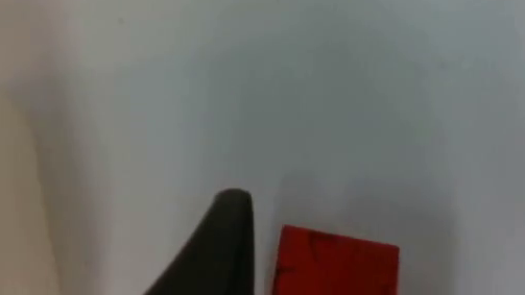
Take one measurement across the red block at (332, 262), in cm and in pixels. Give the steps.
Real size ≈ 4.7 cm
Opposite edges: (276, 260), (398, 266)
Size in pixels = √((398 − 276)² + (266 − 260)²) = 122 px
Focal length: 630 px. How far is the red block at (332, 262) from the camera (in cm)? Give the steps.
Distance from the camera = focal length × real size ÷ size in pixels = 630 × 4.7 ÷ 122 = 24.3 cm
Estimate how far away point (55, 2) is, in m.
0.379
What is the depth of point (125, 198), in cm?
32.0
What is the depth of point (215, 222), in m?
0.099
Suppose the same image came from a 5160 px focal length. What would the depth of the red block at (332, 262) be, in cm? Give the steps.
Distance from the camera = focal length × real size ÷ size in pixels = 5160 × 4.7 ÷ 122 = 198.8 cm
